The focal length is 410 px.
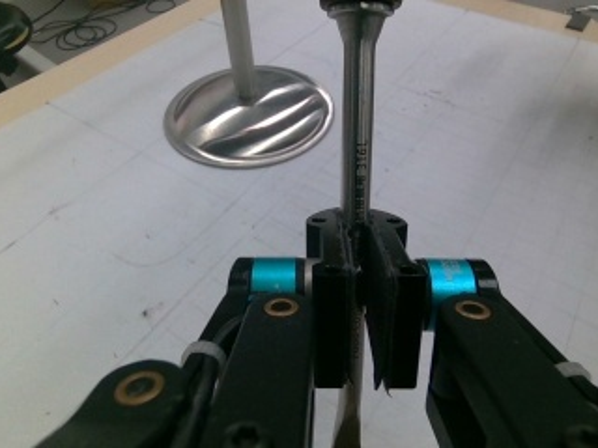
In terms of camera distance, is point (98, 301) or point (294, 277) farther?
point (98, 301)

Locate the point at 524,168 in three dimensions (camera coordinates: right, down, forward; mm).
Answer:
(173, -42, 303)

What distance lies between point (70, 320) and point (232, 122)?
7.40 inches

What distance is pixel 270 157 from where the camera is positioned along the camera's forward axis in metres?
0.314

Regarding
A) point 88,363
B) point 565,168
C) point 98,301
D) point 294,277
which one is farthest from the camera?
point 565,168

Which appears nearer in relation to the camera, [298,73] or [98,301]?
[98,301]

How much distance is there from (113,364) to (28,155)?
20.9 centimetres

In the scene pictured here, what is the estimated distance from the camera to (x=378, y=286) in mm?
84

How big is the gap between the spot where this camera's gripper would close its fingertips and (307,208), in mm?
175

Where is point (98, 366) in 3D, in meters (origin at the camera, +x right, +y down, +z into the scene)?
(-0.107, 0.076, 0.219)

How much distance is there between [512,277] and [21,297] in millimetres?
299

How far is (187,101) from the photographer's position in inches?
14.24

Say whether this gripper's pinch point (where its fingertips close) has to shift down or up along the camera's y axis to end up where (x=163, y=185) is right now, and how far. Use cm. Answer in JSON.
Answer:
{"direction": "up", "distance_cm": 3.5}

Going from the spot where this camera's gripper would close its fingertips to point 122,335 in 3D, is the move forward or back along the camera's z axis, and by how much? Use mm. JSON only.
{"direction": "forward", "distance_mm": 118}

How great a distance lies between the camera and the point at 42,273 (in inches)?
10.14

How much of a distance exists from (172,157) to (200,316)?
14.4 cm

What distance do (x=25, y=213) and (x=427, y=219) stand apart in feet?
0.926

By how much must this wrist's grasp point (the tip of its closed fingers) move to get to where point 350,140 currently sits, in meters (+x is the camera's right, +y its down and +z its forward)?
(-0.002, -0.026, -0.014)

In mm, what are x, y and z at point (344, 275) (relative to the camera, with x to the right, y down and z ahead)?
(9, 10, 77)

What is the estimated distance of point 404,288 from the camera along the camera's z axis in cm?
7.5

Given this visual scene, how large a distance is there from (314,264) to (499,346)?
1.42 inches

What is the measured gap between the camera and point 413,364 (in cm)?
7.8

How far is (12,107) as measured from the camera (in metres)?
0.406

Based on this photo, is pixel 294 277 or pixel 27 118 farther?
pixel 27 118

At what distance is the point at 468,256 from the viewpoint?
0.833ft

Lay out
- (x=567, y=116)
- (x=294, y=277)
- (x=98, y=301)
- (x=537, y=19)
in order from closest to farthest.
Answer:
(x=294, y=277)
(x=98, y=301)
(x=567, y=116)
(x=537, y=19)

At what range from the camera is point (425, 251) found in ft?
0.846
